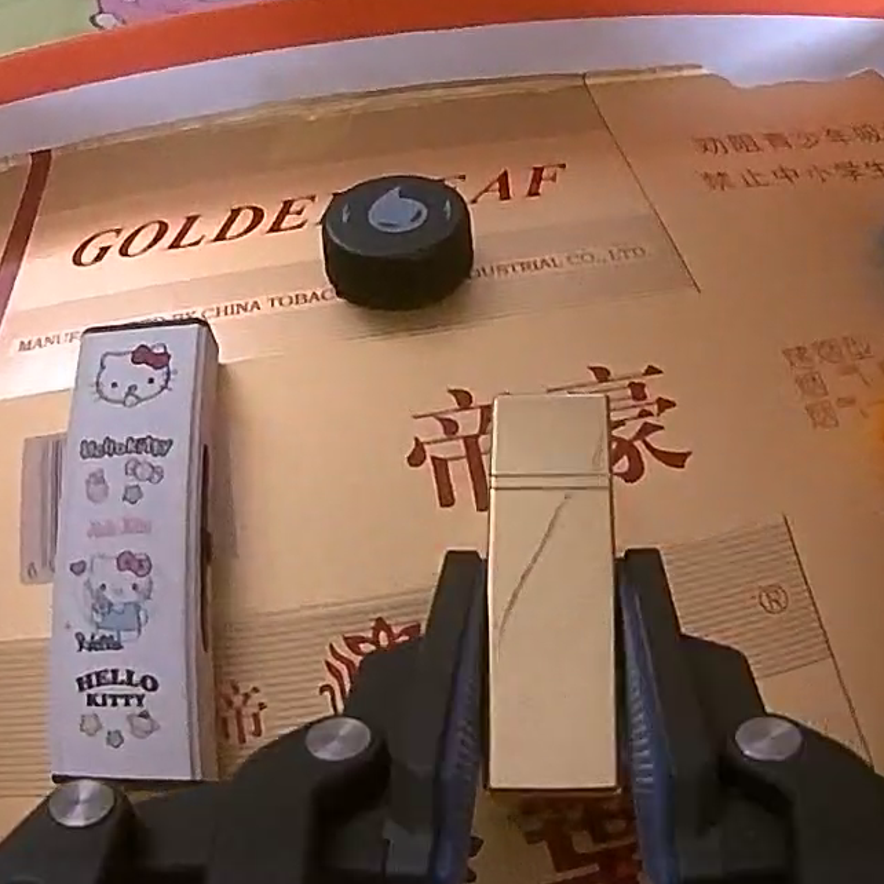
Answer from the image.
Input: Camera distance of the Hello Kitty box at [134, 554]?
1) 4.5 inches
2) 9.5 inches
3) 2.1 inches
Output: 1
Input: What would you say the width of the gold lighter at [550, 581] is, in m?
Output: 0.017 metres
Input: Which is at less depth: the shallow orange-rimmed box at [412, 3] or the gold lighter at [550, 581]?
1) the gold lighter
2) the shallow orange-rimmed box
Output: 1
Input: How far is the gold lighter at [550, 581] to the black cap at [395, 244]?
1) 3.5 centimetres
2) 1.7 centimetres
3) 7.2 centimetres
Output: 3
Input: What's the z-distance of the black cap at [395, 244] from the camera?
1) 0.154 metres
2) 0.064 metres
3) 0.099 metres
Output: 1
